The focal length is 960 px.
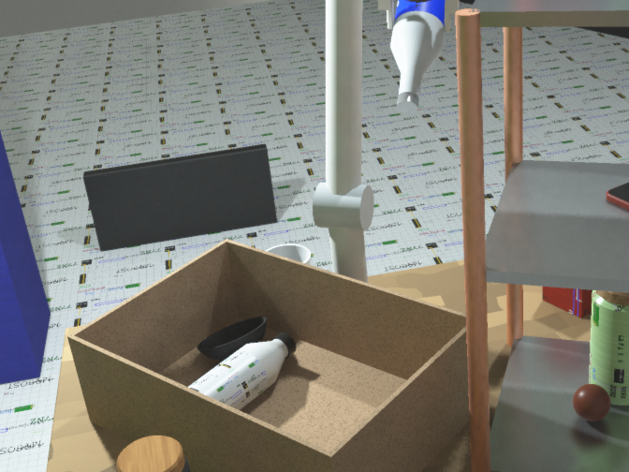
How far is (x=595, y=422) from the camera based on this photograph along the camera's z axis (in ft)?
3.344

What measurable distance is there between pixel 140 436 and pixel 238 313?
0.270 m

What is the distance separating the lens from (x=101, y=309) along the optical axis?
8.506ft

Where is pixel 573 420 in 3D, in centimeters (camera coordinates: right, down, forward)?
(28.0, 19.9, 102.7)

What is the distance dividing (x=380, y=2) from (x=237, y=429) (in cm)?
70.3

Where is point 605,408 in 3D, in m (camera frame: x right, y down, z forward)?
(0.307, 0.182, 1.002)

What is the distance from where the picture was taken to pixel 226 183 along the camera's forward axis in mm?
2853

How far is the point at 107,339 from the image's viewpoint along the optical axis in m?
1.123

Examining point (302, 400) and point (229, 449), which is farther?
point (302, 400)

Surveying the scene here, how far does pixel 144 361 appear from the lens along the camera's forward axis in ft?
3.869

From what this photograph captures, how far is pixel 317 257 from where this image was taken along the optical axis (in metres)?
2.724

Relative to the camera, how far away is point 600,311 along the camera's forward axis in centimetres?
99.6

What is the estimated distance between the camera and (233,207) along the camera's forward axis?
289.2 cm

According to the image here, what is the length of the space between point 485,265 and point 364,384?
1.086 feet

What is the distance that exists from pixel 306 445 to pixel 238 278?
424 mm

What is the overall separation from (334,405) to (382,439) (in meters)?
0.192

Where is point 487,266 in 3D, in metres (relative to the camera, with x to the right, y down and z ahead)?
(0.158, 0.028, 0.869)

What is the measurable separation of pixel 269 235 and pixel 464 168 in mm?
2079

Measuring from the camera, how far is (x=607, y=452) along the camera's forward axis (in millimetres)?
977
